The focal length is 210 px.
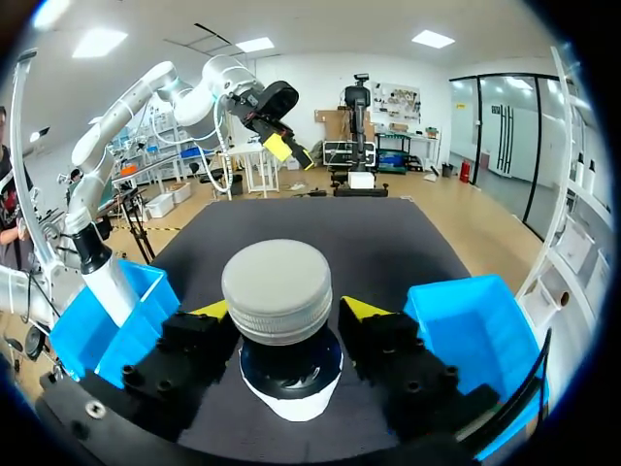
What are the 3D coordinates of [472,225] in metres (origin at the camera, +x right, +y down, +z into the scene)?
(2.058, -0.020, 1.808)

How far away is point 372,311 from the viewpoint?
0.091 meters

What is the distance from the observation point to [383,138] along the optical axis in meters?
3.628

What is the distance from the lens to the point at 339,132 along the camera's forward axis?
143.72 inches

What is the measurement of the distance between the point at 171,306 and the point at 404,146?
4524mm

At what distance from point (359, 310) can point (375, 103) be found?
4560mm

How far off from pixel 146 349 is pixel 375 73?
480.1 centimetres

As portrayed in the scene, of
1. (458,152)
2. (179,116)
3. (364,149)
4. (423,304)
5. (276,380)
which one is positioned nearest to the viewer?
(276,380)

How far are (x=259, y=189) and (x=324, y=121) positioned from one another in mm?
1981

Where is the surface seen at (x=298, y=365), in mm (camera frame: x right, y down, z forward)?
(0, 59, 74)

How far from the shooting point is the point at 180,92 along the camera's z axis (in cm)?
46.2

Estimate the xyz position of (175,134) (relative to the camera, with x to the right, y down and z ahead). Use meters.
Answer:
(-2.817, -2.110, 3.689)

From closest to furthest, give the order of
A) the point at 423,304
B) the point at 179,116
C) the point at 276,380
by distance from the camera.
the point at 276,380
the point at 423,304
the point at 179,116

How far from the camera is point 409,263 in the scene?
1.139 feet

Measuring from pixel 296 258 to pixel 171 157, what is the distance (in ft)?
12.088

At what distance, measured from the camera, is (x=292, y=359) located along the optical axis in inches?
2.82

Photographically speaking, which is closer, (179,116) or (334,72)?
(179,116)

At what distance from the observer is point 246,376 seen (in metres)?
0.083

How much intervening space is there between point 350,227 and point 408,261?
0.547 feet

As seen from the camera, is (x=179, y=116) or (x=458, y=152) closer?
(x=179, y=116)

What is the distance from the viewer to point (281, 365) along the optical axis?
0.073m

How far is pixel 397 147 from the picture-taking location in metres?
3.674
